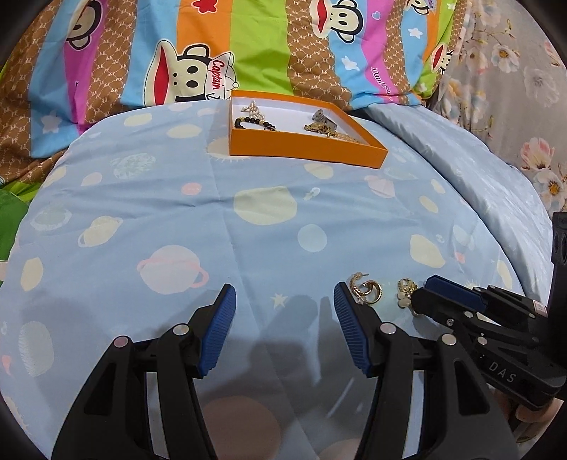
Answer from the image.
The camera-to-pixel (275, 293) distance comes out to 134 mm.
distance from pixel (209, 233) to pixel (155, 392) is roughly 116 mm
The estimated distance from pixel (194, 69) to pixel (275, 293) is 473 mm.
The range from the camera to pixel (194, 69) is 343 mm.
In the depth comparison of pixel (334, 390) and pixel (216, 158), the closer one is pixel (334, 390).
